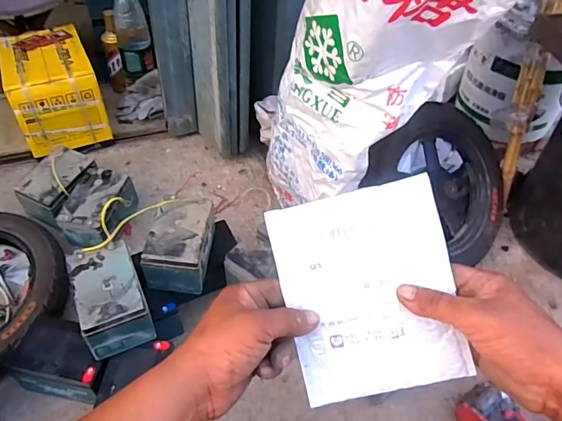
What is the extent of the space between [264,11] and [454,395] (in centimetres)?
83.9

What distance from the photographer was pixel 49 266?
0.855 metres

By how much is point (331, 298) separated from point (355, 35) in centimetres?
32.8

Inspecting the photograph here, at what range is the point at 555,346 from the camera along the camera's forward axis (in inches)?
12.83

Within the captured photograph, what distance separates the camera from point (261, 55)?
39.74 inches

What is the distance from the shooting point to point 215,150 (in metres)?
1.166

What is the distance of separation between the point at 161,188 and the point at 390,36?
2.294ft

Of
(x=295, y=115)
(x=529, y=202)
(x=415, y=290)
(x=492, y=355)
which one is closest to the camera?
(x=492, y=355)

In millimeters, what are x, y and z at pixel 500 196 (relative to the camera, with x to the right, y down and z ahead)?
(485, -31, 1005)

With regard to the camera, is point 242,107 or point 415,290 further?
point 242,107

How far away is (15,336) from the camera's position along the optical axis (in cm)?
76.4

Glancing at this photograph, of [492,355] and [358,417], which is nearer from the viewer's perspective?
[492,355]

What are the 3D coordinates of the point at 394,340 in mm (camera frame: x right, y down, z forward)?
(100, 115, 400)

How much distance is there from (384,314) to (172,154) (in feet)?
2.863

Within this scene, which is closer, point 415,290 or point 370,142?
point 415,290

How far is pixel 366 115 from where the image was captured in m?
0.669

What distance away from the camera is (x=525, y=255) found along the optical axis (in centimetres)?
103.1

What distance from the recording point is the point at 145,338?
2.339 ft

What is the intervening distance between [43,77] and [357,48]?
776 millimetres

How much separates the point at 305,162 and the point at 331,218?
17.03 inches

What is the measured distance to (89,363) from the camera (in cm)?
70.5

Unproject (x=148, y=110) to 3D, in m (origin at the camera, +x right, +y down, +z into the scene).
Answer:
(-0.367, -0.277, 1.221)

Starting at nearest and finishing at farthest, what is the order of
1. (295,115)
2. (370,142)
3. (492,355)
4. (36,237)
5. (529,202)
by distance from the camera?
(492,355), (370,142), (295,115), (36,237), (529,202)
